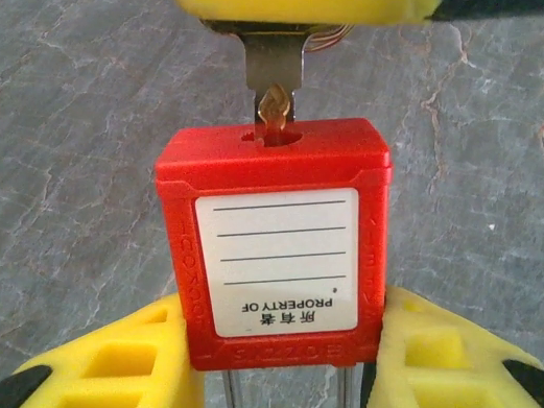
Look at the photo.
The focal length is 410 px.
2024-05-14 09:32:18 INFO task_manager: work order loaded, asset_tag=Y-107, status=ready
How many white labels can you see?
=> One white label
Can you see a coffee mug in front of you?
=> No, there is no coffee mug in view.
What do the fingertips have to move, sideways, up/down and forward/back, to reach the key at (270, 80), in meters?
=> 0.003 left; 0.053 up; 0.004 forward
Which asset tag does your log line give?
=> Y-107
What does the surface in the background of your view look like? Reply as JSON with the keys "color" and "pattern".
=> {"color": "grey", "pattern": "veined, like stone"}
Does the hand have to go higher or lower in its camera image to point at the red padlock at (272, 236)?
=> up
